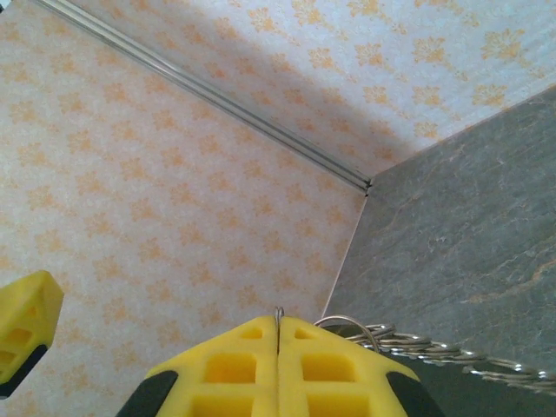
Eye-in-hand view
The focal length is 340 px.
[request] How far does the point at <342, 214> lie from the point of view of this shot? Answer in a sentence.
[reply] In camera coordinates, the point at <342, 214> has a depth of 91.6 centimeters.
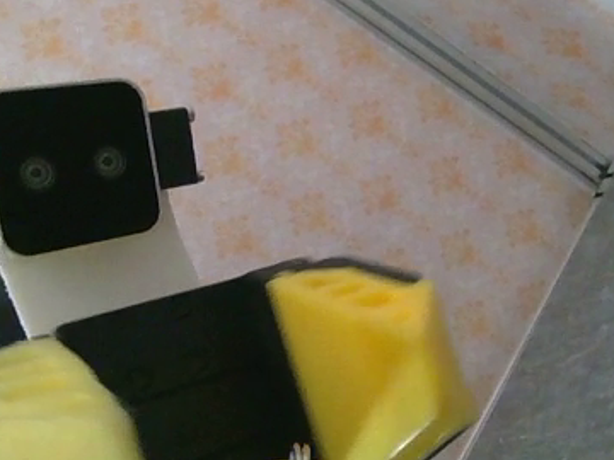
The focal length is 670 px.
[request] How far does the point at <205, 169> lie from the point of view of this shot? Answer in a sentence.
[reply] In camera coordinates, the point at <205, 169> has a depth of 79.4 centimeters.
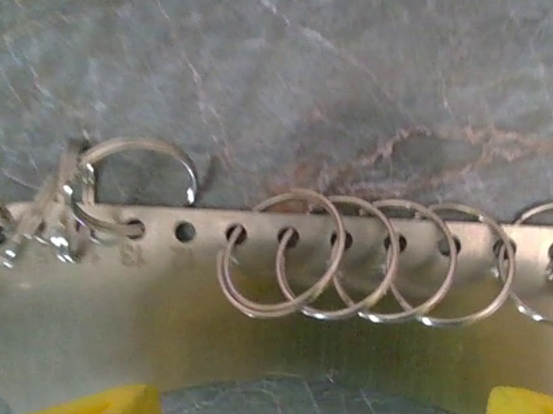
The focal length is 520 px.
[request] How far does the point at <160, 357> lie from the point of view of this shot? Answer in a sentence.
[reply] In camera coordinates, the point at <160, 357> has a depth of 10.8 centimeters.
